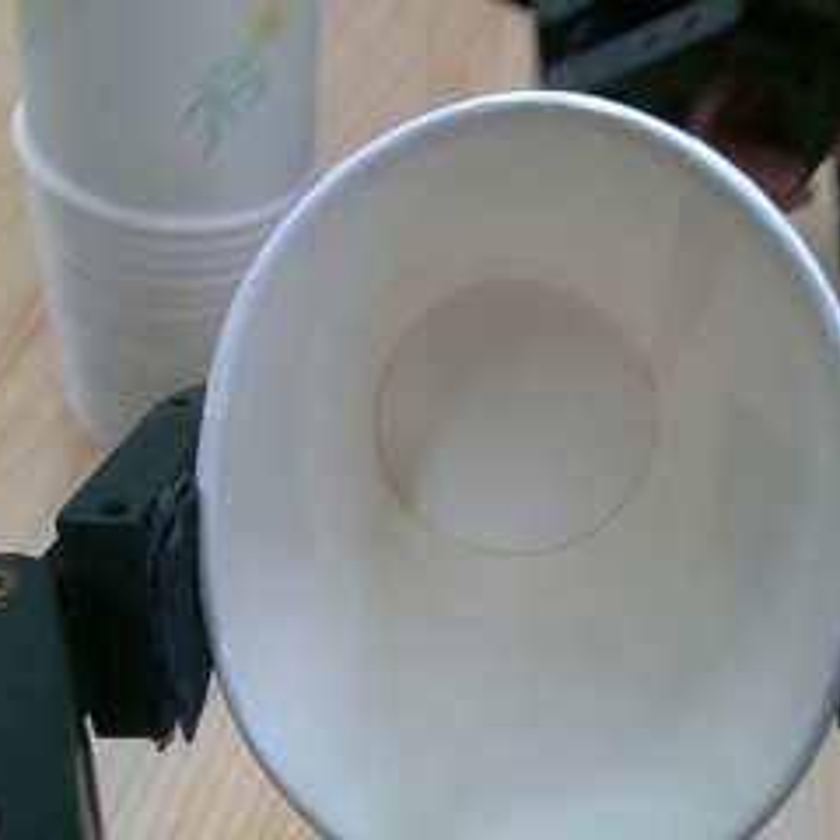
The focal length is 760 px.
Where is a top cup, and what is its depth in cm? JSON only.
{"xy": [169, 82], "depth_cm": 14.8}
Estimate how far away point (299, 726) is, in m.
0.080
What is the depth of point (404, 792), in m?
0.080
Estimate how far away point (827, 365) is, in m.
0.073
